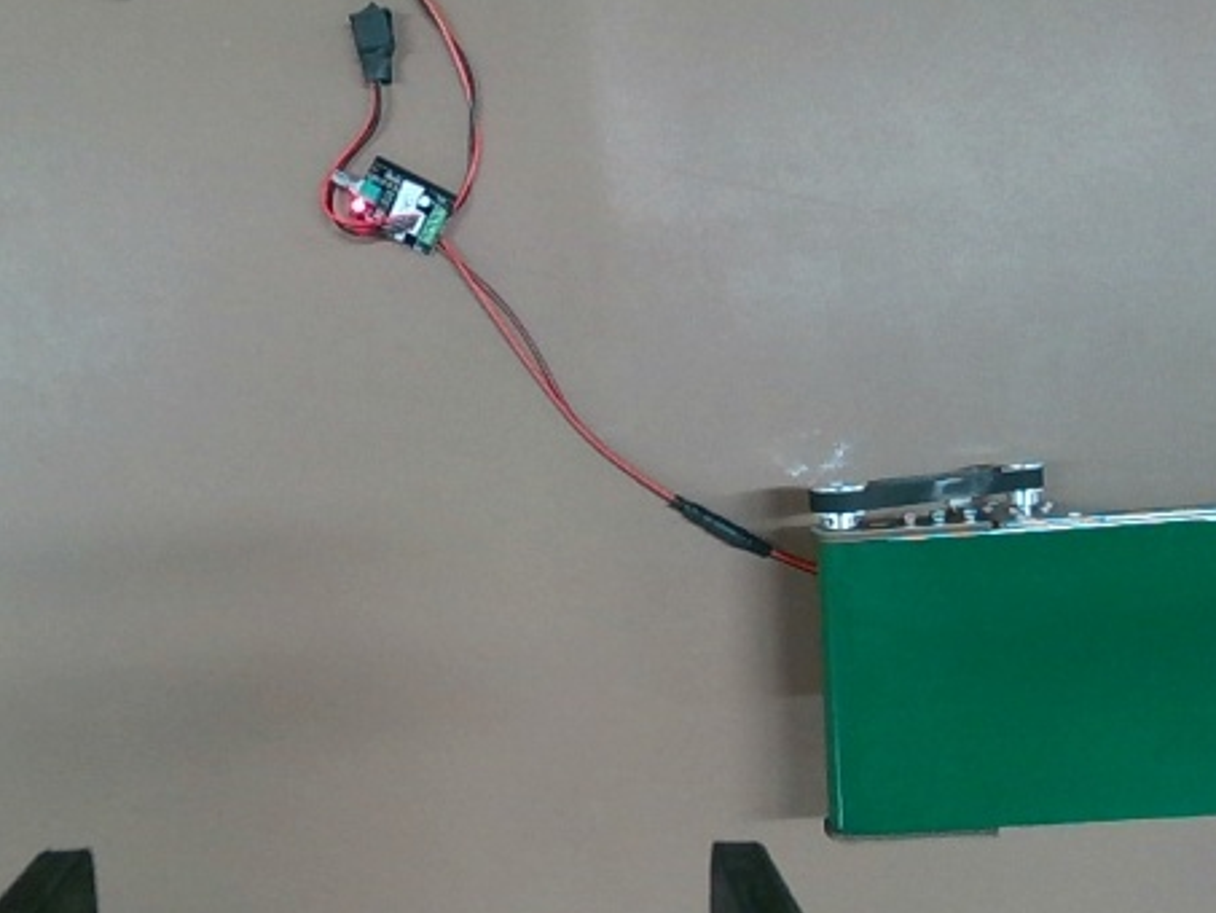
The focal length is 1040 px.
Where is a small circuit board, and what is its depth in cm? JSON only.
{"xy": [403, 202], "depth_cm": 55.3}
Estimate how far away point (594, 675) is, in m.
0.589
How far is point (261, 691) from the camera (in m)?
0.603
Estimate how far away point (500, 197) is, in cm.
56.0
